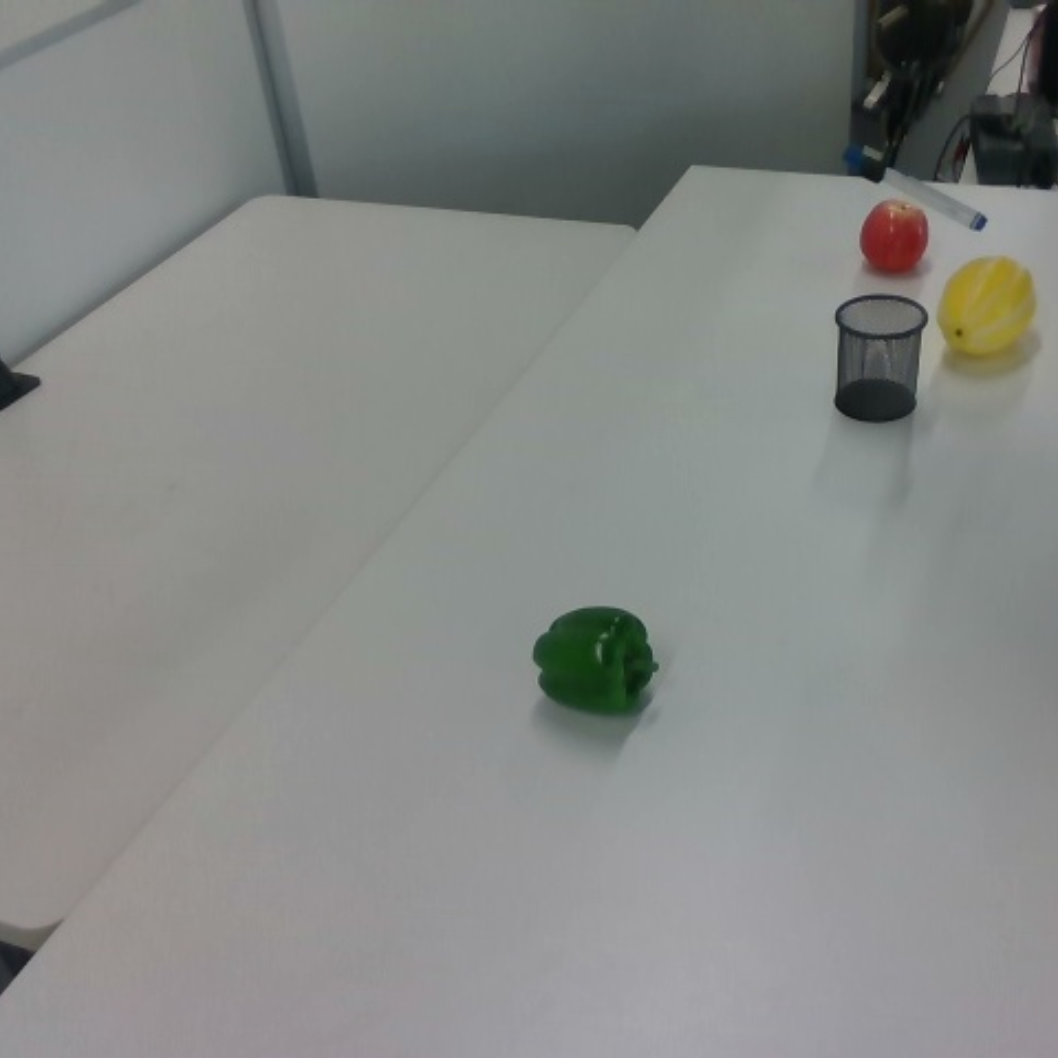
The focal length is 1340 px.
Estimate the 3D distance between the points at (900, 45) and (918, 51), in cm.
1.5
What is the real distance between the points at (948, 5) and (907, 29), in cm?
3.9
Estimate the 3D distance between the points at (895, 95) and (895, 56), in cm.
3.6
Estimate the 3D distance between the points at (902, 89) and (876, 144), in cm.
4.9
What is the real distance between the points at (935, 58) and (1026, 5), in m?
0.15
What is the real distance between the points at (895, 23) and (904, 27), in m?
0.009
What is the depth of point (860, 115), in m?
1.12
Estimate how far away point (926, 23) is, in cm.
106.5
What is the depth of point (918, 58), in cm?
108.8
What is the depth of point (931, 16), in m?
1.06
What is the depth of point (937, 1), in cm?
105.9
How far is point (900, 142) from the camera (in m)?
1.19
